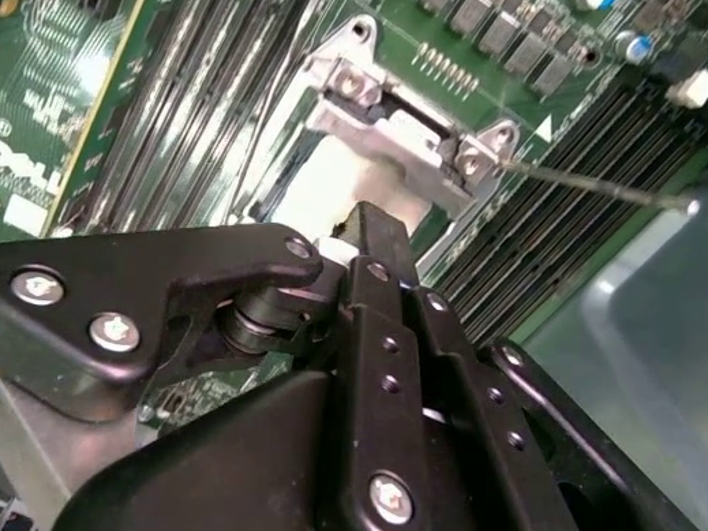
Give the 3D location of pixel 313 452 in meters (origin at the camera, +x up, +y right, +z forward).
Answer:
(-0.026, -0.006, 0.075)

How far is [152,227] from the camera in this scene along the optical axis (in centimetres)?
18.8

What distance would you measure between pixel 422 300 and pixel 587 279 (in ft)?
0.333

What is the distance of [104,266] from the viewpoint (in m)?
0.081

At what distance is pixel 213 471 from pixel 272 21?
134 mm

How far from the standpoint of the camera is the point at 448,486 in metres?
0.082

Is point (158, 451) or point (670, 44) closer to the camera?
point (158, 451)

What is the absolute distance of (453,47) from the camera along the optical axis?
163 mm

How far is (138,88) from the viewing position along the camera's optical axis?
0.161 metres

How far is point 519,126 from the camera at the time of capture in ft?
0.575

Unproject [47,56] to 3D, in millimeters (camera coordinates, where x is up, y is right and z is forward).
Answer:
(64, -95, 162)

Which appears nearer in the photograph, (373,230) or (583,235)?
(373,230)

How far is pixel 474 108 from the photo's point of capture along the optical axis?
172 millimetres

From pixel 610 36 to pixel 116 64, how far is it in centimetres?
13.9

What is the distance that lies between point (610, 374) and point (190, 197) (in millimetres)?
152

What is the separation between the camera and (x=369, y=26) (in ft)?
0.520

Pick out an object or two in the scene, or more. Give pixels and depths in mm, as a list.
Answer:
- thin socket lever [577, 183]: 141 mm
